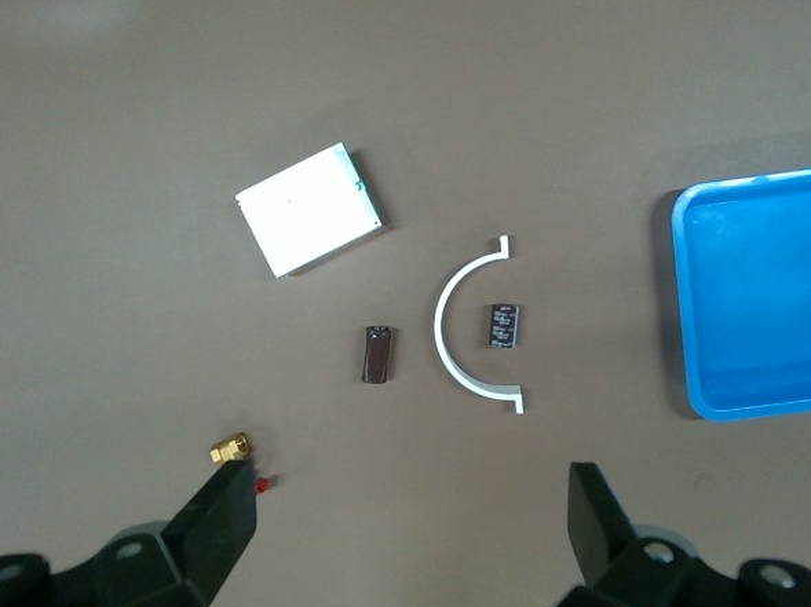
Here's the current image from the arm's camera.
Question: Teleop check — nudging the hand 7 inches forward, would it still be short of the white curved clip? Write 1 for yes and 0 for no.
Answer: 1

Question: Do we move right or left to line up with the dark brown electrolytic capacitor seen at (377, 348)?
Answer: The dark brown electrolytic capacitor seen at (377, 348) is positioned to the gripper's left.

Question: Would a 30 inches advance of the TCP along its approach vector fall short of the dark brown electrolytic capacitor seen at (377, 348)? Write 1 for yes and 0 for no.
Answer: 0

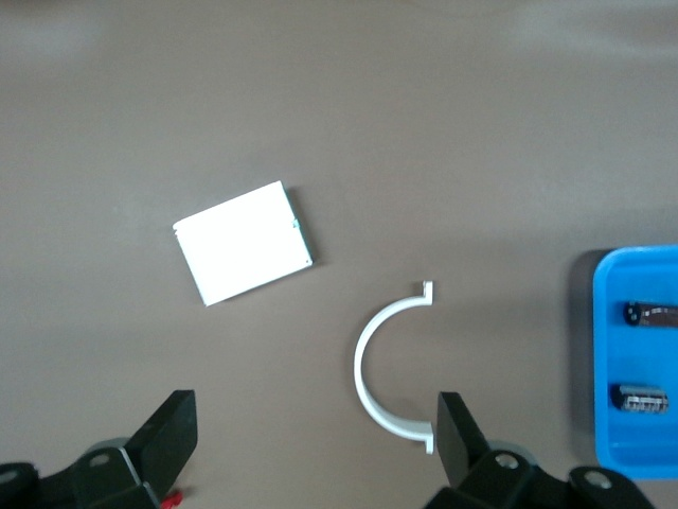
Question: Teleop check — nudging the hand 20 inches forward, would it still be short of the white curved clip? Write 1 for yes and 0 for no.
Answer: 0

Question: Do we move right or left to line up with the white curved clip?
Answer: The white curved clip is positioned to the gripper's right.

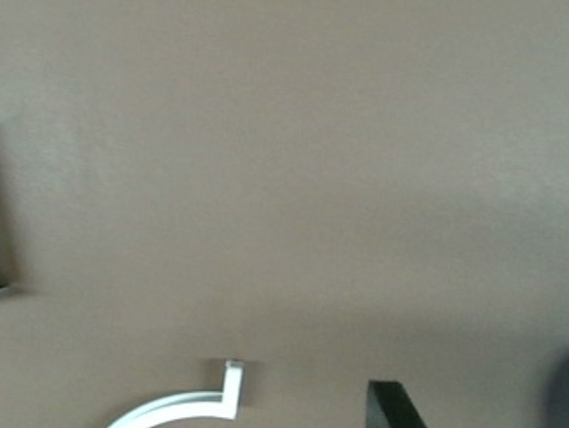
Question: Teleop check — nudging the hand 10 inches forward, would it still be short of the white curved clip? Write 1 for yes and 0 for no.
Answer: 0

